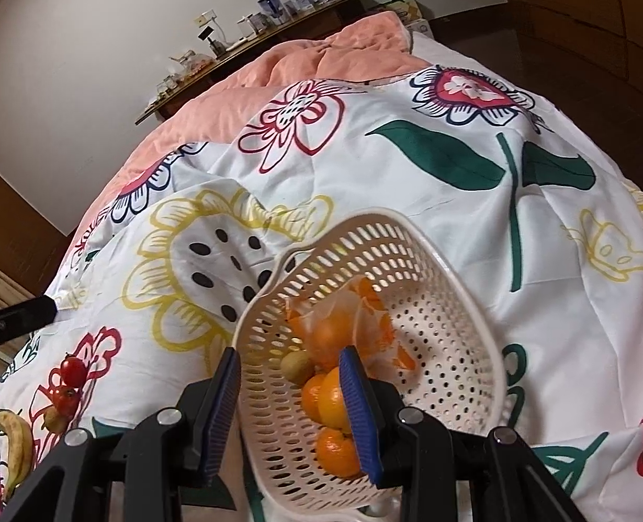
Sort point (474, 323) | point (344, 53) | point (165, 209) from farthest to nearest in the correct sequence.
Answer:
point (344, 53) > point (165, 209) > point (474, 323)

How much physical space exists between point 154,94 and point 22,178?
2036mm

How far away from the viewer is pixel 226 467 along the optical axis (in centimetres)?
16.1

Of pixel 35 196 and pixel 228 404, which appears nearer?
pixel 228 404

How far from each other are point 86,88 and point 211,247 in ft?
10.170

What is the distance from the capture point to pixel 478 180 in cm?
23.9

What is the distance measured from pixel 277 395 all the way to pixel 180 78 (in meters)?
2.670

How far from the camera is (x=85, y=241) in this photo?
62.9 centimetres

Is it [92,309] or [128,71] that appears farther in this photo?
[128,71]

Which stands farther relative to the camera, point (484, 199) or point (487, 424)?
point (484, 199)

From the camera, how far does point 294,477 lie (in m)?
0.179

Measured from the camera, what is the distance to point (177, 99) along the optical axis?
204.9 cm

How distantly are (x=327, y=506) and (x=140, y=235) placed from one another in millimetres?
299

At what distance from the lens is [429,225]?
0.797ft

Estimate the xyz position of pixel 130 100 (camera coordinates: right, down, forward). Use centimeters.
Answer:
(-167.3, -148.8, 226.7)

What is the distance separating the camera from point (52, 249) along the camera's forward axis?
2.843 meters

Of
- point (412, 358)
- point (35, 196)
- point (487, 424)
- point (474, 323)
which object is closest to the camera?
point (487, 424)

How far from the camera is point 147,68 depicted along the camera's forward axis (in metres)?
2.108

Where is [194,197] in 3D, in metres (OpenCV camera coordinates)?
(-0.143, -0.074, 0.343)

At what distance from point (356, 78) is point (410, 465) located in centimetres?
72.3

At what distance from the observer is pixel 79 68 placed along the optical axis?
1.882 metres

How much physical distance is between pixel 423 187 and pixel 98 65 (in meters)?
3.111

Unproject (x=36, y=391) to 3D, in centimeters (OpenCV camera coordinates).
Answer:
(-32.7, 15.1, 24.1)
